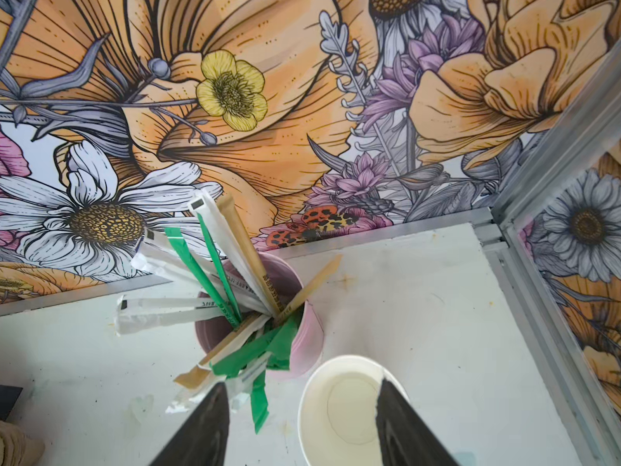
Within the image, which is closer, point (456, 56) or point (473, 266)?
point (456, 56)

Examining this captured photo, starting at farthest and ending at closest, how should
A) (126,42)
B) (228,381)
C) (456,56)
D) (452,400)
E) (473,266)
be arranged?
(473,266) > (452,400) > (456,56) > (126,42) > (228,381)

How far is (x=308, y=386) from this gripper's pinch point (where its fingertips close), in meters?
0.133

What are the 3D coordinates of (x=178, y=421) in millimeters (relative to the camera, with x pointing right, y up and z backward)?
(-178, -237, -332)

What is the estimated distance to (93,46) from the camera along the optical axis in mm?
184

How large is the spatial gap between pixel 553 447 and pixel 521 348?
9.4 centimetres

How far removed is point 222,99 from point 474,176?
333 millimetres

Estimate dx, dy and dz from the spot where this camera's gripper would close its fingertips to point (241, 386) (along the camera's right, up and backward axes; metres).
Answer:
(-0.037, -0.030, -0.058)

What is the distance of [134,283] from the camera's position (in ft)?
1.495

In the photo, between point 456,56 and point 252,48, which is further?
point 456,56

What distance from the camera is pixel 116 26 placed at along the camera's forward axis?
0.178 metres

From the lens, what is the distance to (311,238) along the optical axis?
443 mm

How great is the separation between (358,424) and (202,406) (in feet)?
0.859

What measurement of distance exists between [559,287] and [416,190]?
237 millimetres

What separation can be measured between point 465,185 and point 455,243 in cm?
7.9

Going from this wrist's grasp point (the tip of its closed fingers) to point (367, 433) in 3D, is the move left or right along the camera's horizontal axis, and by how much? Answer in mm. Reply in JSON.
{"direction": "right", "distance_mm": 65}

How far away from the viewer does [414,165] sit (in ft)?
1.080

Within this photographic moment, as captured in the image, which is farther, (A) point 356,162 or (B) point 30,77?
(A) point 356,162

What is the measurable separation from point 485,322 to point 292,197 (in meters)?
0.292

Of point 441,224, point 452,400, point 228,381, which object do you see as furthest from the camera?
point 441,224

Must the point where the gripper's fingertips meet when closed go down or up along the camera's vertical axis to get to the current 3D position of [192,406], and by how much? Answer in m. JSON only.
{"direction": "down", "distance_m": 0.049}

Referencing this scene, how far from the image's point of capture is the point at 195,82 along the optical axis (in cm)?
21.3

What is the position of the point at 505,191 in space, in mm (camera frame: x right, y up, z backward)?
(290, 56, -401)

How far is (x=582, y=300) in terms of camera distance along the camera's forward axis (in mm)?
340

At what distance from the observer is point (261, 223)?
383mm

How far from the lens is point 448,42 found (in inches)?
8.55

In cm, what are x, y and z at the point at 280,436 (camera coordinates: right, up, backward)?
(-3.8, -23.6, -31.0)
